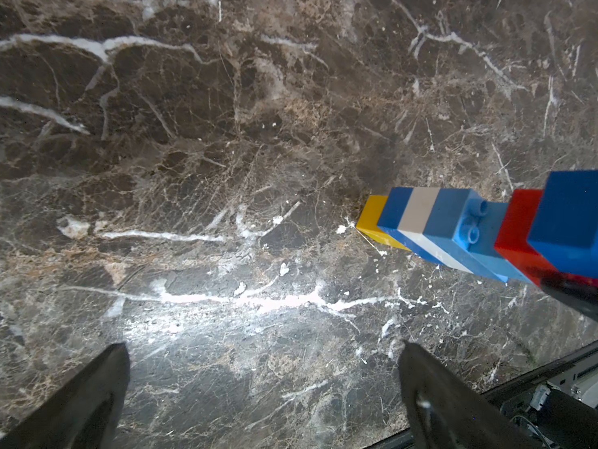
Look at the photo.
Please state the horizontal and vertical adjustment that aligns the gripper's axis with the joined blue brick at (397, 200).

9.9 cm to the right; 0.1 cm up

does the tool need to go right to center on the blue lego brick at (578, 237)

yes

Give me the range from the camera to the joined blue brick at (397, 200).

20.2 cm

